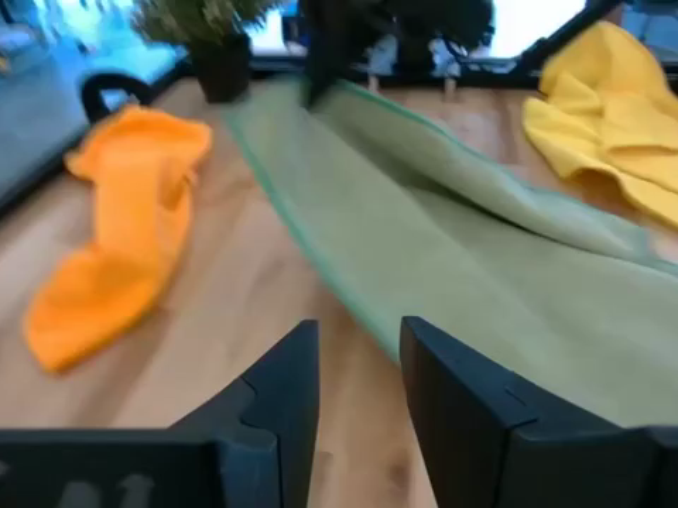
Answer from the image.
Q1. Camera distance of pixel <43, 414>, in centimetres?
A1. Roughly 26.6 centimetres

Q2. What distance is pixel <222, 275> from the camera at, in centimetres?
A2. Roughly 36.0 centimetres

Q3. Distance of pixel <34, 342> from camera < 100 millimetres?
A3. No

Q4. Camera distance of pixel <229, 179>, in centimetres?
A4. Roughly 47.3 centimetres

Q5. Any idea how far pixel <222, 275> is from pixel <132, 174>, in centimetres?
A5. Roughly 13.1 centimetres

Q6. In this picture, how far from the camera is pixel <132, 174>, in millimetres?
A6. Roughly 396 millimetres

